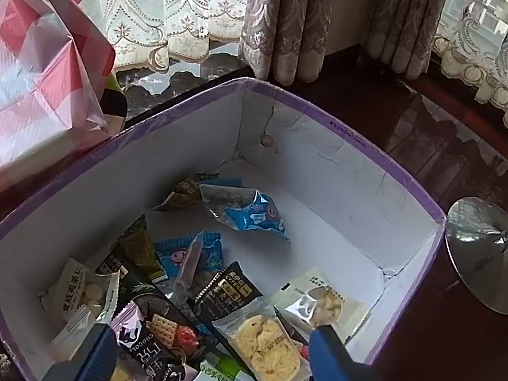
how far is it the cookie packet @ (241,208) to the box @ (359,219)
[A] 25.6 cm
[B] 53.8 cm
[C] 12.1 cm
C
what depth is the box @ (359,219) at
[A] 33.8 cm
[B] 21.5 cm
A
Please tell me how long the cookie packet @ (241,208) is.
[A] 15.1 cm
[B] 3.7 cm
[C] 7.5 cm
C
